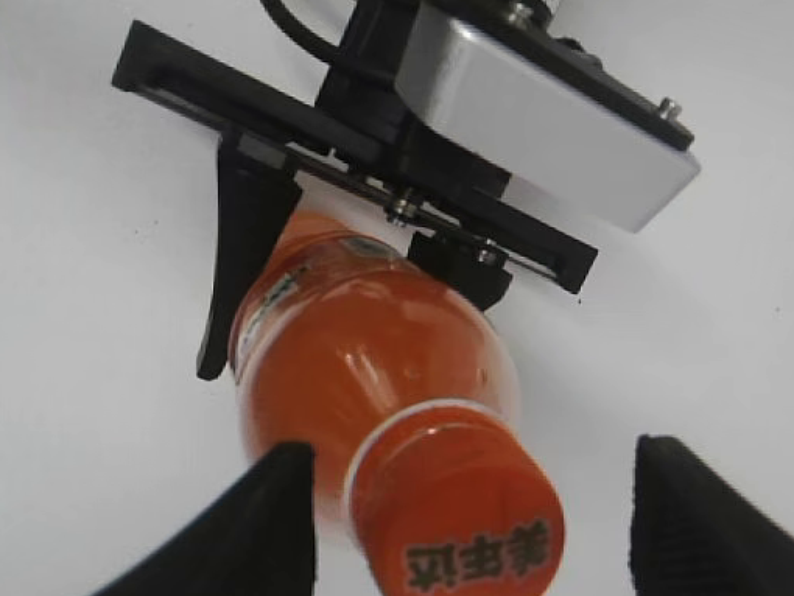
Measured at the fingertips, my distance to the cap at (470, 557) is 1.4 cm.
